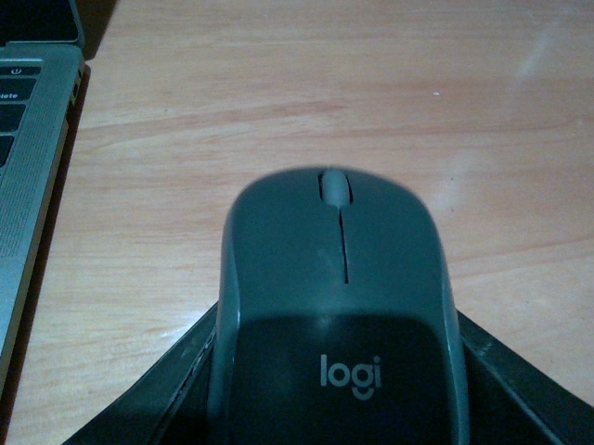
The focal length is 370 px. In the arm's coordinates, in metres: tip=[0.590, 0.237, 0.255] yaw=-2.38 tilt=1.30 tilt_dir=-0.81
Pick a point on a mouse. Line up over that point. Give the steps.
Mouse: at (339, 307)
Spot straight below the gripper: (326, 309)
Gap right in the image ≈ 0.000 m
Gap up in the image ≈ -0.013 m
Image right, in the arm's axes = (cos(yaw), sin(yaw)) = (cos(-2.38), sin(-2.38)) = (-0.724, -0.690)
Image up, in the arm's axes = (-sin(yaw), cos(yaw)) = (0.690, -0.724)
Move = gap right × image right + gap up × image up = 0.000 × (-0.724, -0.690) + (-0.013) × (0.690, -0.724) = (-0.009, 0.009) m
Target = tip + move = (0.590, 0.237) + (-0.009, 0.009) = (0.581, 0.246) m
Length of the move = √((-0.009)² + 0.009²) = 0.013 m
Lined up to begin with (within 0.02 m)? 0.013 < 0.02, so yes
